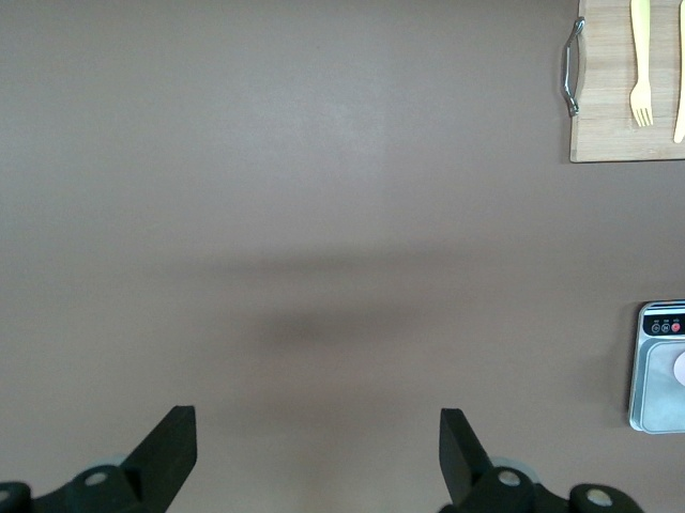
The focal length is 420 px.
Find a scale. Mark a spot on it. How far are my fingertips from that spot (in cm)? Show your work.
Where the fingertips would meet: pixel (319, 417), depth ≈ 16.4 cm
Scale: pixel (657, 394), depth ≈ 59.7 cm
Ahead = object depth - fingertip depth = 59.7 - 16.4 = 43.3 cm
Right of the fingertips ≈ 46.3 cm
Down from the fingertips ≈ 13.2 cm
Straight-line distance = sqrt(ahead^2 + right^2 + down^2) = sqrt(43.3^2 + 46.3^2 + 13.2^2) = 64.8 cm
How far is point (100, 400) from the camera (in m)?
0.599
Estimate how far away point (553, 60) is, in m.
0.533
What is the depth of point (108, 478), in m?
0.104
